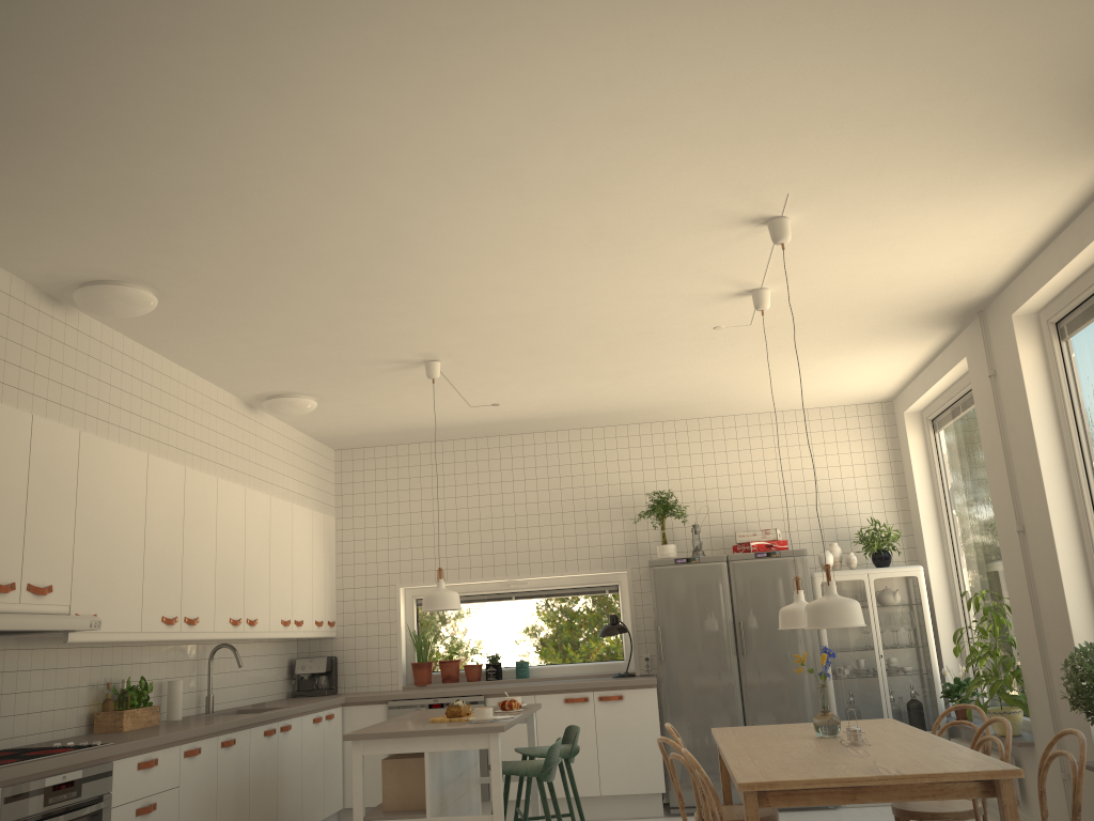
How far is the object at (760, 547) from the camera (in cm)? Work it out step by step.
Edges: (732, 548), (788, 545)
Physical span ~ 42.0 cm
Span in pixels = sqrt((788 - 732)**2 + (548 - 545)**2) = 56 px
Focal length ~ 950 px
Distance from the camera = focal length * physical span / span in pixels = 950 * 42.0 / 56 = 712.5 cm
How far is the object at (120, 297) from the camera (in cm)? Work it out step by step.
Edges: (73, 297), (158, 302)
Physical span ~ 38.6 cm
Span in pixels = sqrt((158 - 73)**2 + (302 - 297)**2) = 85 px
Distance from the camera = focal length * physical span / span in pixels = 950 * 38.6 / 85 = 431.4 cm
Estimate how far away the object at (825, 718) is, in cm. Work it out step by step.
Edges: (822, 646), (831, 737)
Physical span ~ 40.5 cm
Span in pixels = sqrt((831 - 822)**2 + (737 - 646)**2) = 91 px
Distance from the camera = focal length * physical span / span in pixels = 950 * 40.5 / 91 = 422.8 cm
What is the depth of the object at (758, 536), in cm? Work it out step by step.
Edges: (735, 538), (781, 533)
Physical span ~ 34.4 cm
Span in pixels = sqrt((781 - 735)**2 + (538 - 533)**2) = 46 px
Distance from the camera = focal length * physical span / span in pixels = 950 * 34.4 / 46 = 710.4 cm
